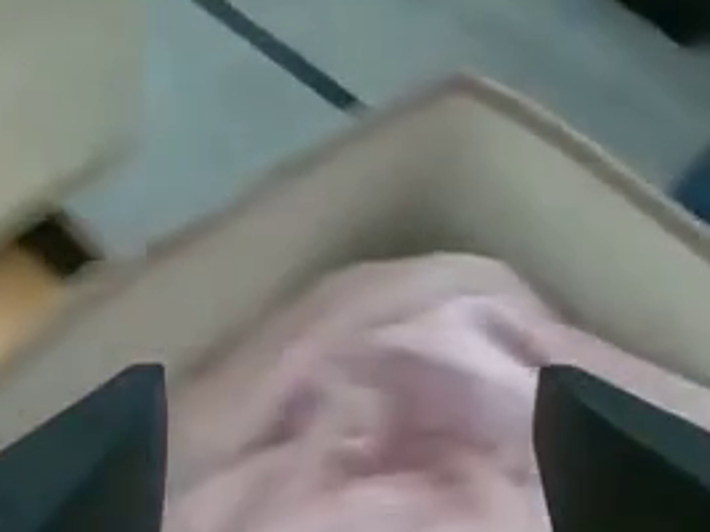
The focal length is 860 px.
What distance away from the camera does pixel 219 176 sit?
1.68 meters

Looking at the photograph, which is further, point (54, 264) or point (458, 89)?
point (54, 264)

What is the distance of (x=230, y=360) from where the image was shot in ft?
0.98

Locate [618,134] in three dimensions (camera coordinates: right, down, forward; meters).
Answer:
(0.623, -0.315, 2.136)

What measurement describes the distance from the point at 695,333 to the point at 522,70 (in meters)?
1.97

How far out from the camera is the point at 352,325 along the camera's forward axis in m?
0.30

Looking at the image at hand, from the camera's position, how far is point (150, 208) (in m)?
1.58

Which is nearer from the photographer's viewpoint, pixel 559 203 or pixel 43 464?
pixel 43 464

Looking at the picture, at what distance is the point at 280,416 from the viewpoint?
0.947ft

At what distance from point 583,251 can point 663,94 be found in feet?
7.00

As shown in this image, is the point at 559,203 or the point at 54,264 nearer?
the point at 559,203

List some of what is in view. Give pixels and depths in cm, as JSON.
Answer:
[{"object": "pink shirt", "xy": [408, 432], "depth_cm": 27.8}]

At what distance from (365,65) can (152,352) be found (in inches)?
72.41

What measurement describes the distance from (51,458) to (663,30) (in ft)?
8.68

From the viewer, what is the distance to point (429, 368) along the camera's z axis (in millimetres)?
281

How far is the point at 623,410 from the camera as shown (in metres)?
0.09

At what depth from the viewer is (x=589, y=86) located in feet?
7.32

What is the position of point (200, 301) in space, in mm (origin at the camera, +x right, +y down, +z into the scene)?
(-50, 11, 271)
